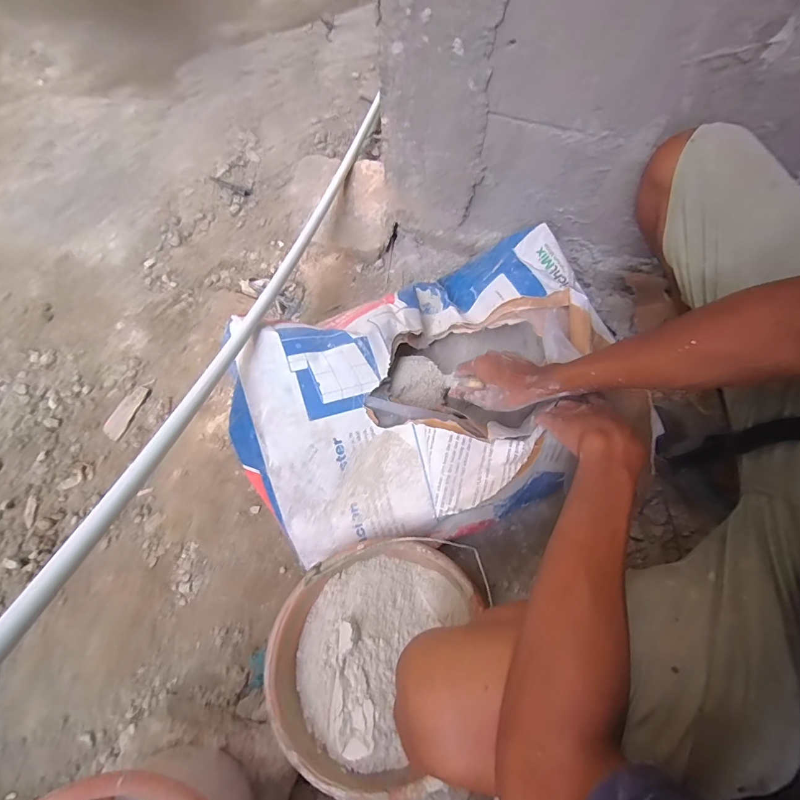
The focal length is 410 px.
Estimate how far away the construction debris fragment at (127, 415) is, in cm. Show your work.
Edge pixels: (144, 385), (108, 438)
True size ≈ 10.9 cm
Apparent size = √((144 − 108)² + (438 − 385)²) = 64 px
Depth = focal length × true size / apparent size = 410 × 10.9 / 64 = 69.8 cm
